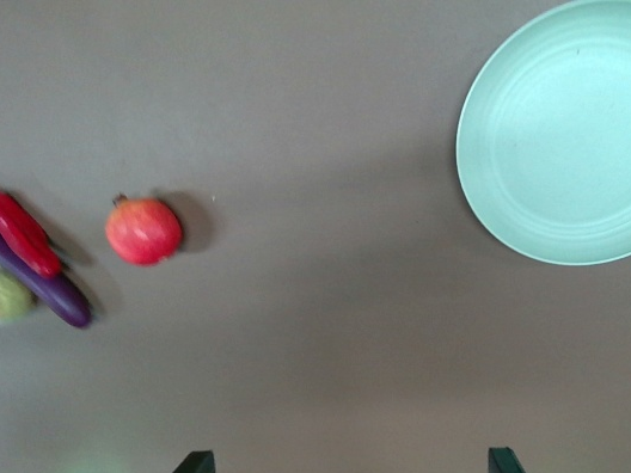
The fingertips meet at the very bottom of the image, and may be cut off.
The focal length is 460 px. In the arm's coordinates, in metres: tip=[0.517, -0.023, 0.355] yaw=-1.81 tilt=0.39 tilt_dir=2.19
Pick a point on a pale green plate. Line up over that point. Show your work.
Pale green plate: pixel (596, 131)
Where the gripper would land: (458, 213)
Offset right in the picture ≈ 0.122 m
Offset up in the picture ≈ 0.084 m
Picture right, in the arm's axes = (cos(yaw), sin(yaw)) = (cos(-1.81), sin(-1.81)) = (-0.237, -0.972)
Picture up, in the arm's axes = (-sin(yaw), cos(yaw)) = (0.972, -0.237)
Move = offset right × picture right + offset up × picture up = 0.122 × (-0.237, -0.972) + 0.084 × (0.972, -0.237) = (0.053, -0.138) m
Goal = tip + move = (0.517, -0.023) + (0.053, -0.138) = (0.570, -0.161) m
Distance to move = √(0.053² + (-0.138)²) = 0.148 m
Already lined up (within 0.02 m)? 0.148 ≥ 0.02, so no
